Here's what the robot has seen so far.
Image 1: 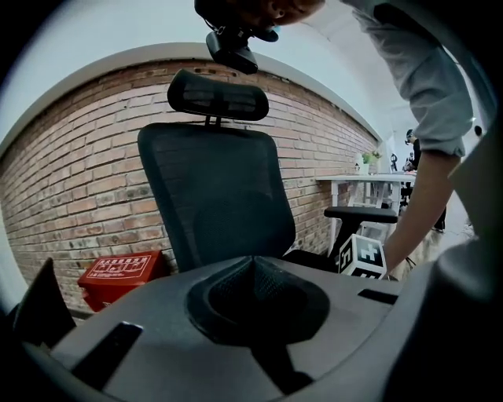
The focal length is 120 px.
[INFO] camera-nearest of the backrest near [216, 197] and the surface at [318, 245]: backrest near [216, 197]
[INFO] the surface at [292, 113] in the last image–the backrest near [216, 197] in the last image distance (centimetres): 79.8
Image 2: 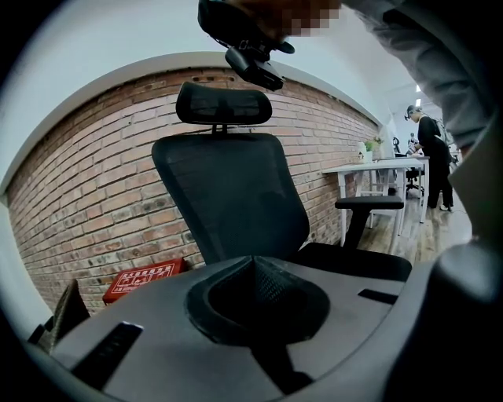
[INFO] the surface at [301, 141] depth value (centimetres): 74.5
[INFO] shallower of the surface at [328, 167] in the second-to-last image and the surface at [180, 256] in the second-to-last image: surface at [180, 256] in the second-to-last image
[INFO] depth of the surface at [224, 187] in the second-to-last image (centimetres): 40.2
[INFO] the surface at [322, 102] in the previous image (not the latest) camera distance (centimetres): 85.5
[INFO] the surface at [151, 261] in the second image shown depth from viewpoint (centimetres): 45.3
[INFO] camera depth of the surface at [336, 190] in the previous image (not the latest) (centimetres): 80.5
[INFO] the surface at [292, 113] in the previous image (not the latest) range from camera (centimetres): 71.3
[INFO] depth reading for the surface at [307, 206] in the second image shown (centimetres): 83.8
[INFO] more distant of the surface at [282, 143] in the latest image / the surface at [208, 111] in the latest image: surface at [282, 143] in the latest image
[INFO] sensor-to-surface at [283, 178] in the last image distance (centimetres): 52.6
